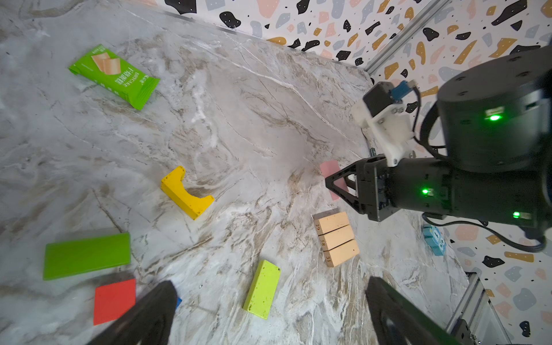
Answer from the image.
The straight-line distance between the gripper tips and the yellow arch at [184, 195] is 17.5 cm.
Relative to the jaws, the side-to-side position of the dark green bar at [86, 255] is 17.4 cm left.
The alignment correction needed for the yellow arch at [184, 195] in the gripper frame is 10.3 cm left and 2.9 cm down.
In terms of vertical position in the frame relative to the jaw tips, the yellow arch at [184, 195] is further up.
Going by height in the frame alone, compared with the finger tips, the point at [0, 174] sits higher.
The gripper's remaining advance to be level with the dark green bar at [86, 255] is 7.5 cm.
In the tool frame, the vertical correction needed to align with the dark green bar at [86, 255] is 5.2 cm down.
